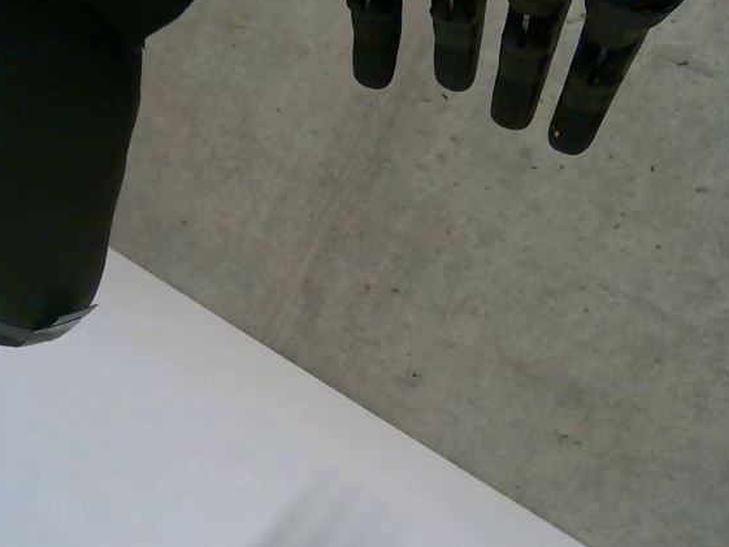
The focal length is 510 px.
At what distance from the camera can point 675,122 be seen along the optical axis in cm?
59.2

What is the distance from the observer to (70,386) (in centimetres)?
45.9

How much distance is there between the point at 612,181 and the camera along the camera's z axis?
0.615m

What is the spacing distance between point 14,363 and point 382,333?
1.400 ft

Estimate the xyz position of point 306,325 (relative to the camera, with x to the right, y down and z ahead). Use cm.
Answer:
(-8.5, 7.5, 74.3)

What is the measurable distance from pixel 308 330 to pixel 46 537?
449 mm

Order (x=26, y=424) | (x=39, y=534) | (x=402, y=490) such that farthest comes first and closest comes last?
(x=402, y=490) → (x=26, y=424) → (x=39, y=534)

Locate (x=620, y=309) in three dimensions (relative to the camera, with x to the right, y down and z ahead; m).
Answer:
(0.309, 0.044, 0.622)

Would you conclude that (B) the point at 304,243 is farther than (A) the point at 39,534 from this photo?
Yes

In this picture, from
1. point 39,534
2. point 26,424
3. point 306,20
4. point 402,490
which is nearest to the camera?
point 39,534

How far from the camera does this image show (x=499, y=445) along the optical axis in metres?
0.673

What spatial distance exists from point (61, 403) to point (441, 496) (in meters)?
0.409

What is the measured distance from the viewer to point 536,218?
643 millimetres

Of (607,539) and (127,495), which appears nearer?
(127,495)

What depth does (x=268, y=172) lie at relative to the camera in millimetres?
746

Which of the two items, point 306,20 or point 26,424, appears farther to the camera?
point 306,20

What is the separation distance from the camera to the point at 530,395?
0.658 m

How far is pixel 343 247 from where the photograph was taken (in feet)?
2.360

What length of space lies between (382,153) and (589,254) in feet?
0.963

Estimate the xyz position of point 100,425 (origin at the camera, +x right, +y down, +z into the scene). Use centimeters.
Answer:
(-22.5, 13.0, 43.1)

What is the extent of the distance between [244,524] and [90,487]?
0.120m

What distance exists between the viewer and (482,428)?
67.8 centimetres

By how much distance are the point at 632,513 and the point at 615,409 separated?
0.130 m
